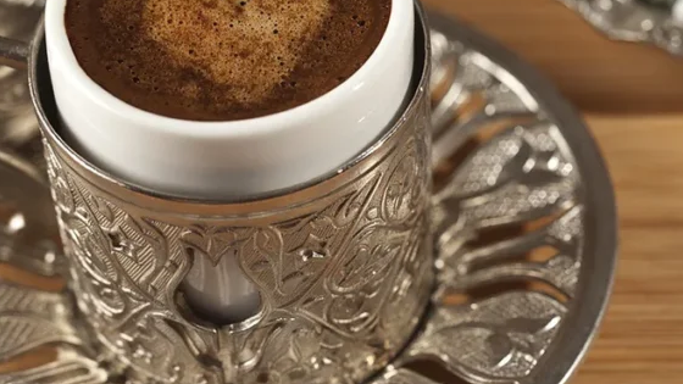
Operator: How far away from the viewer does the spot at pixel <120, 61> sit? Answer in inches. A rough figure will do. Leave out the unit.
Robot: 11
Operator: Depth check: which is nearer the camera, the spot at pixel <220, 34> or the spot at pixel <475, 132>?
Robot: spot at pixel <220, 34>
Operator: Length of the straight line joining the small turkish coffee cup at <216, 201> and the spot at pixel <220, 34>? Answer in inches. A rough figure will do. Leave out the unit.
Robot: 1
